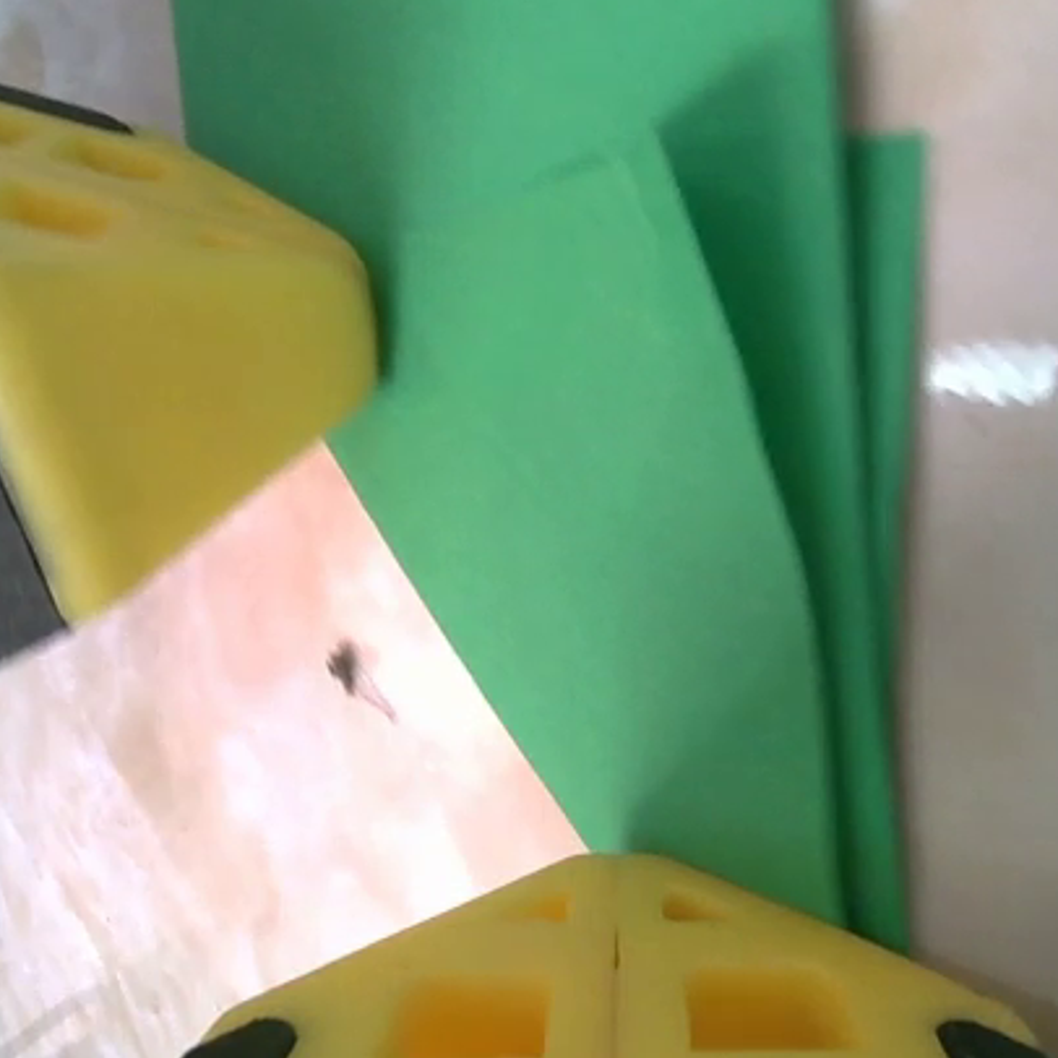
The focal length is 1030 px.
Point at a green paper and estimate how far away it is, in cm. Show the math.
Pixel: (556, 452)
Endpoints: (469, 220), (706, 866)
Size in the image = √((706 - 469)² + (866 - 220)²) = 688 px
True size ≈ 6.2 cm
Depth = focal length × true size / size in the image = 1030 × 6.2 / 688 = 9.3 cm
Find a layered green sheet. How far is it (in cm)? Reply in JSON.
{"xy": [413, 61], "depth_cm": 9.9}
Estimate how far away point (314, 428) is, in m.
0.098
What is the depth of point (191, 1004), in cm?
18.0
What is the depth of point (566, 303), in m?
0.088
